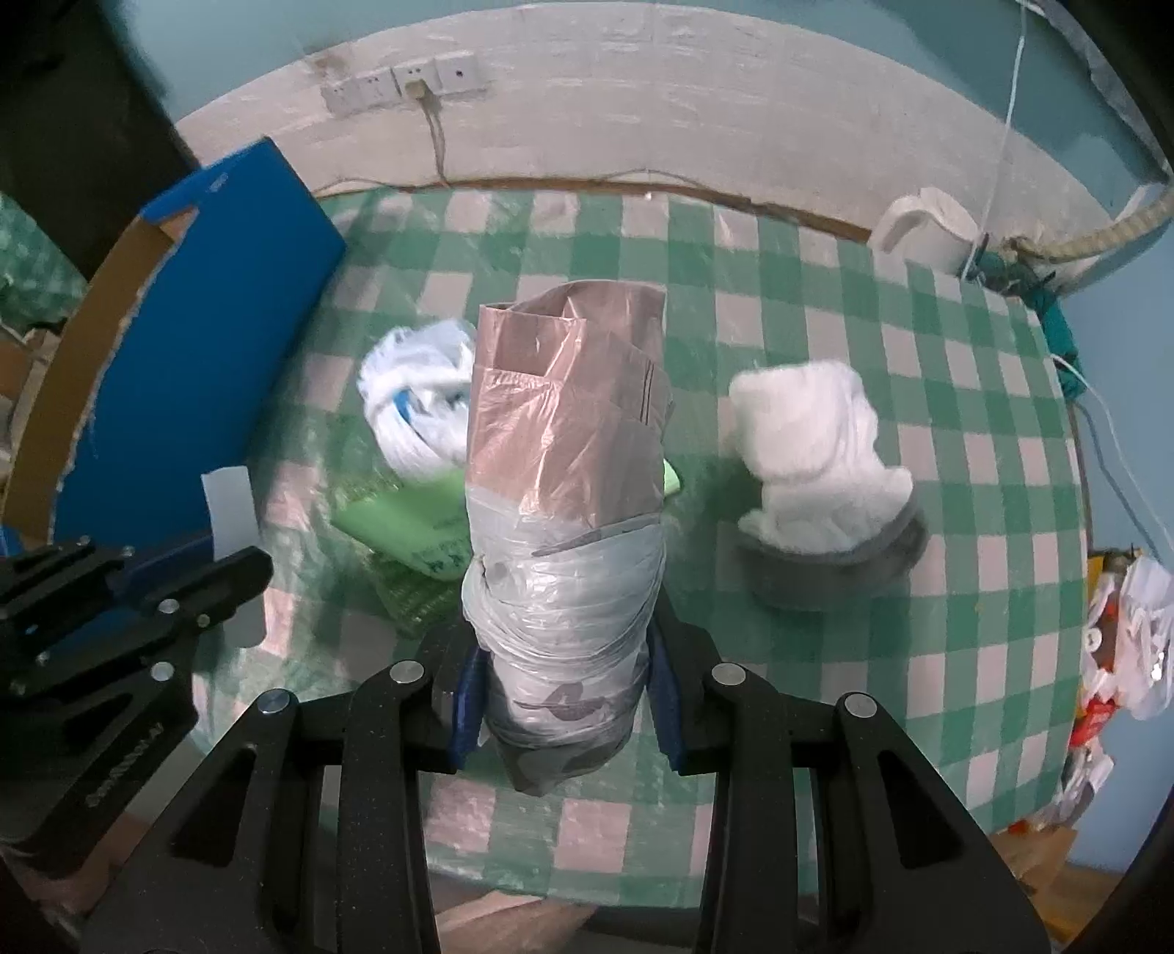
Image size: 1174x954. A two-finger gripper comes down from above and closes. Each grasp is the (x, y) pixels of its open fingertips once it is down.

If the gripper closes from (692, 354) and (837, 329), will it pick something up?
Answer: No

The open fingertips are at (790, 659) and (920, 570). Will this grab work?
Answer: No

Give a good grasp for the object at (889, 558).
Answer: [[741, 490], [894, 454]]

